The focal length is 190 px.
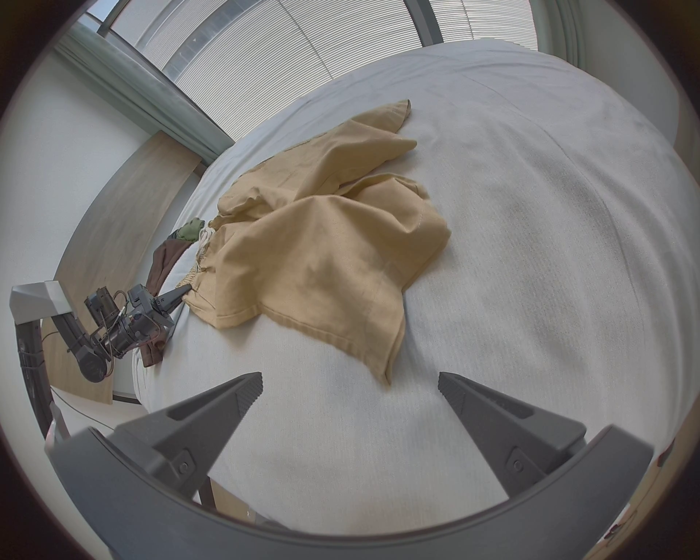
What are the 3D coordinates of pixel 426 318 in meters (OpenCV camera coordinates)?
(0.056, 0.027, 0.129)

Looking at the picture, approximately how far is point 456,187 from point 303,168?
0.786 ft

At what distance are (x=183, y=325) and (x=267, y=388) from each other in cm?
30.5

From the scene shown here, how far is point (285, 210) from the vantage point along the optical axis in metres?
0.169

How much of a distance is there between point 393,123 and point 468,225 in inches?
7.41

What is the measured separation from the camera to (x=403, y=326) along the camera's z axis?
0.411ft

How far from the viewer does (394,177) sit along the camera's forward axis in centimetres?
17.2

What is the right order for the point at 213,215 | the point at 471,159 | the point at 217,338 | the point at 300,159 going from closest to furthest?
1. the point at 471,159
2. the point at 217,338
3. the point at 300,159
4. the point at 213,215

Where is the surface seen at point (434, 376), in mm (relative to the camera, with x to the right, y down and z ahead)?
(58, 65, 114)

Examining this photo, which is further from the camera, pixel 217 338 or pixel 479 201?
pixel 217 338

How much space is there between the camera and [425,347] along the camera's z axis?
12.3cm

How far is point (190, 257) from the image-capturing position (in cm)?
37.5

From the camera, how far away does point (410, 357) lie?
4.93 inches

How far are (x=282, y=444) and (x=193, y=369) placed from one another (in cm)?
22.5

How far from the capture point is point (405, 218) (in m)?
0.143

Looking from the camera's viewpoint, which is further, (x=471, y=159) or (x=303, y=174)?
(x=303, y=174)

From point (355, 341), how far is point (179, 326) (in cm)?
43.2

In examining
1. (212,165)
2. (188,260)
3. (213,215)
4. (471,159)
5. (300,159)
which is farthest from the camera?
(212,165)

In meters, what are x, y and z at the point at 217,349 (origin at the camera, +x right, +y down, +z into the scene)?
(-0.186, 0.098, 0.225)

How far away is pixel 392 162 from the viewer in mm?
197

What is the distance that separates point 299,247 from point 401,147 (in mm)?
157

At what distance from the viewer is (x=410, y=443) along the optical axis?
102 mm

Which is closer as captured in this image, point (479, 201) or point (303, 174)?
point (479, 201)
